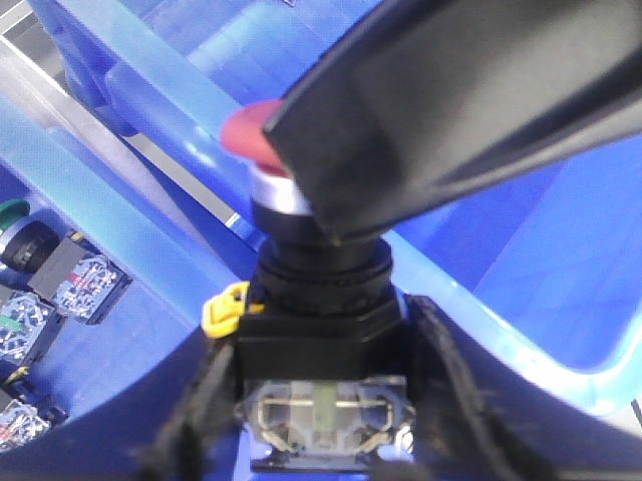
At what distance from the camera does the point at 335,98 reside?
7.4 cm

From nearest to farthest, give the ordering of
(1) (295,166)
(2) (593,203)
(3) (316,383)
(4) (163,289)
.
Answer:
(1) (295,166) < (3) (316,383) < (4) (163,289) < (2) (593,203)

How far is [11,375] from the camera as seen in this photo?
0.861 ft

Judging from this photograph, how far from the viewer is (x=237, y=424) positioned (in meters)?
0.104

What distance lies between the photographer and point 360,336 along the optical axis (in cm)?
9.8

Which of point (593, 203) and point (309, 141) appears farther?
point (593, 203)

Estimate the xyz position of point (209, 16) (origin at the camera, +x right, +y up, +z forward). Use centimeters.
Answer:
(-8.8, 15.8, 38.7)

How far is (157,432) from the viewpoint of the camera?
0.064 metres

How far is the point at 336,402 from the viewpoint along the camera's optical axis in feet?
0.341

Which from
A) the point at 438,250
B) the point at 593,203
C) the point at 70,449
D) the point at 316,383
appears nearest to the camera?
the point at 70,449

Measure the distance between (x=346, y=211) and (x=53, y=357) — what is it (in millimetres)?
268

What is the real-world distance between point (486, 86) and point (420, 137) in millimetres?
11

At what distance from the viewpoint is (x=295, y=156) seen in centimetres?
8.1

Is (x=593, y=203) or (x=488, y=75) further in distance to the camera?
(x=593, y=203)

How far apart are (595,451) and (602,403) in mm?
120

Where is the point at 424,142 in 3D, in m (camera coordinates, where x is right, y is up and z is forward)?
(0.015, 0.011, 0.072)

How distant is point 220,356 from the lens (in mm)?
91

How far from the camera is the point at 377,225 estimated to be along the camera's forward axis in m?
0.083

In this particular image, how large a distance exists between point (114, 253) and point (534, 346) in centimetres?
14.4

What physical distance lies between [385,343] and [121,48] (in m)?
0.152

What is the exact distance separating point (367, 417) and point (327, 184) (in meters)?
0.054

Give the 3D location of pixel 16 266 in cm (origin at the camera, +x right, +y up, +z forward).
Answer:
(-16.6, -2.6, 27.0)

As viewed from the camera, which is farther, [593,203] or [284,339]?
[593,203]
